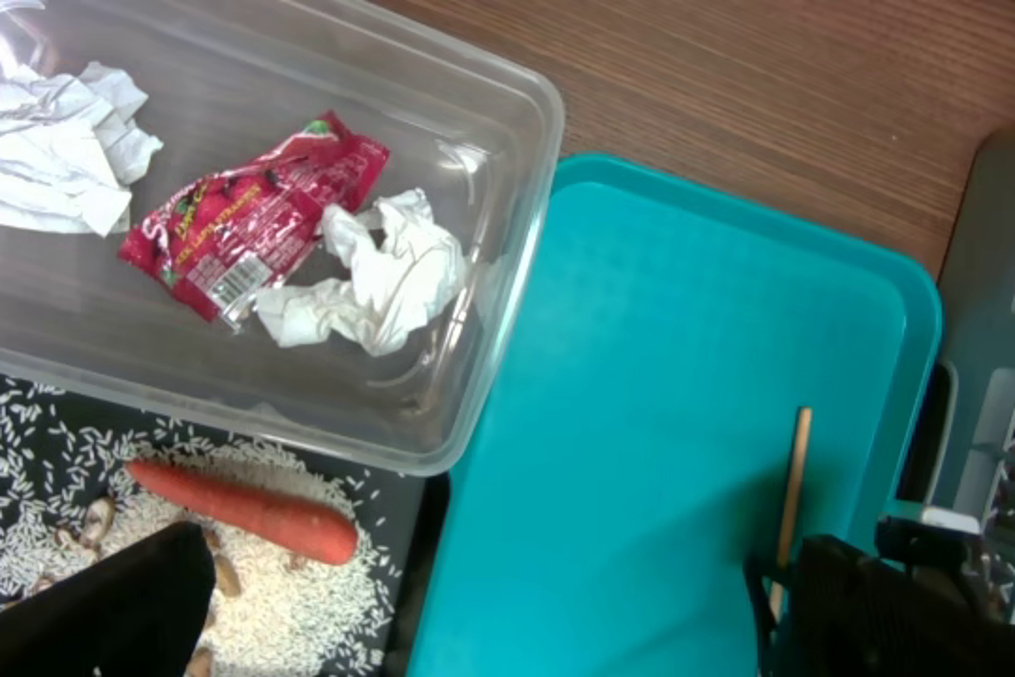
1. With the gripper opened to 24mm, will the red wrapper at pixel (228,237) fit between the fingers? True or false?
false
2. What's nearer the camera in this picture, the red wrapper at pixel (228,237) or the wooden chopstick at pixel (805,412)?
The red wrapper, it seems.
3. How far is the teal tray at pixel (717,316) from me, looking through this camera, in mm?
Approximately 398mm.
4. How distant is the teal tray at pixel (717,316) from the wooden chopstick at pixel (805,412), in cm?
9.3cm
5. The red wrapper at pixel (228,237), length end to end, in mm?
Roughly 122mm at its longest.
